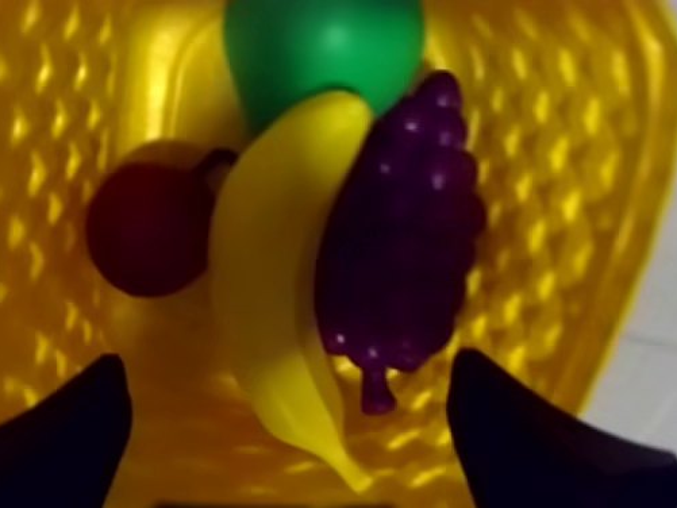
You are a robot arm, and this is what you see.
(1) How far from the camera would you say the surface at (645, 283) is? Answer in a sentence.
Solution: The camera is separated from the surface at (645, 283) by 26.1 cm.
(2) Locate a yellow basket and estimate the distance from the camera (cm).
Solution: (16, 162), 11.3 cm
(3) Which would the camera see as farther away: the banana at (287, 297) or the surface at (483, 84)? Answer in a sentence.
Solution: Given the banana at (287, 297) and the surface at (483, 84), the farther one from the lens is the surface at (483, 84).
(4) need distance the small red fruit at (145, 230) to the surface at (192, 115)
Answer in a sentence.
Solution: The segment joining the small red fruit at (145, 230) and the surface at (192, 115) has a length of 5.0 cm.
(5) Is the surface at (438, 164) located more distant from the camera compared to the surface at (635, 399)? Yes or no?
Solution: No.
